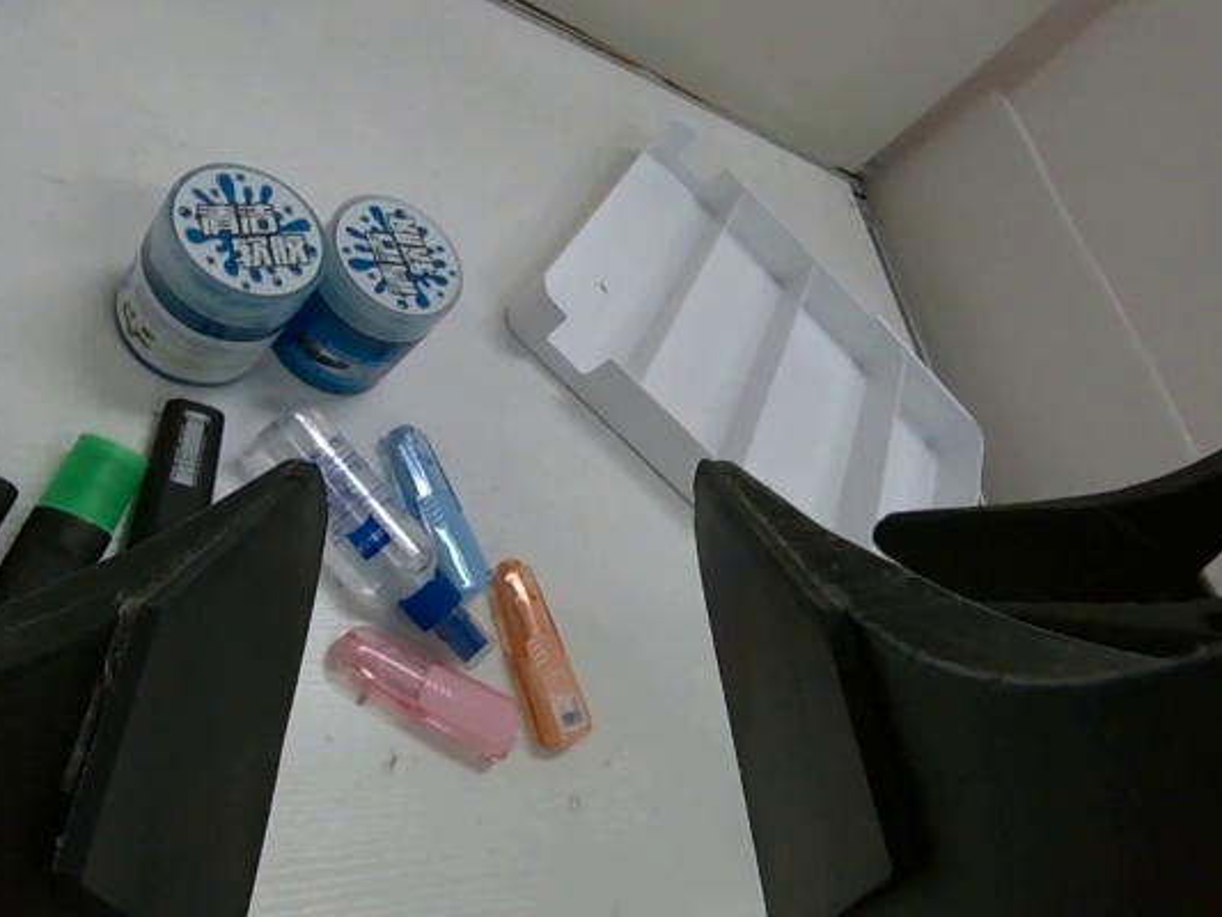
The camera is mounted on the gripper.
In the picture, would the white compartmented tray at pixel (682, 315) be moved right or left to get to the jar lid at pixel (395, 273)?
Left.
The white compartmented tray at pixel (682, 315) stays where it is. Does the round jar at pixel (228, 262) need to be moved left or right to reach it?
Right.
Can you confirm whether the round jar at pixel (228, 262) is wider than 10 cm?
No.
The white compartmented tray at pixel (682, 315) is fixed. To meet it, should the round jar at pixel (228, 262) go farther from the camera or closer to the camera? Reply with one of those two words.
Farther.
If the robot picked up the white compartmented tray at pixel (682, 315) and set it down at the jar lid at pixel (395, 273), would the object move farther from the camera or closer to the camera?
Closer.
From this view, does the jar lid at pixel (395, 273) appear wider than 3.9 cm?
Yes.
